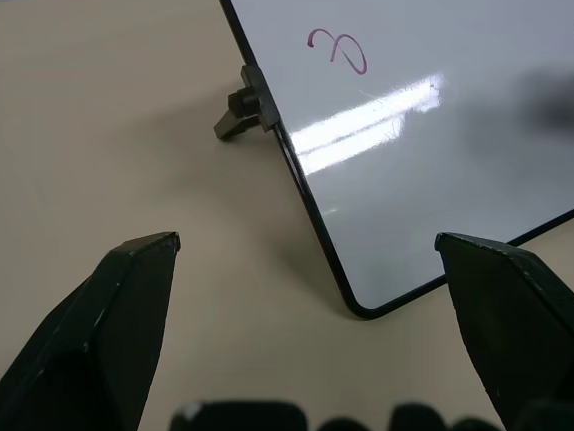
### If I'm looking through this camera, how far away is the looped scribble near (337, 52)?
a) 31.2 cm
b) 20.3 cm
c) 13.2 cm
b) 20.3 cm

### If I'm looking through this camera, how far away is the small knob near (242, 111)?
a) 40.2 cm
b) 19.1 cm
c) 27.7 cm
b) 19.1 cm

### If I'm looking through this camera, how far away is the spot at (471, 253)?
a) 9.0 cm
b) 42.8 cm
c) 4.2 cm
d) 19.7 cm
a) 9.0 cm

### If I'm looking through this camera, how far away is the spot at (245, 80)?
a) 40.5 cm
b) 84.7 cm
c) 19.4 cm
c) 19.4 cm

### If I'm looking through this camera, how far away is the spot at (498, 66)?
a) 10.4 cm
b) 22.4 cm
b) 22.4 cm

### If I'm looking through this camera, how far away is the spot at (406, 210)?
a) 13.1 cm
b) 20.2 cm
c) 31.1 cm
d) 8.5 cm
b) 20.2 cm

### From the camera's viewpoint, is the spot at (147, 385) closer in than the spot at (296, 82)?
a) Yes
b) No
a) Yes

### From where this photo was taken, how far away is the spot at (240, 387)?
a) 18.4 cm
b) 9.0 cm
a) 18.4 cm

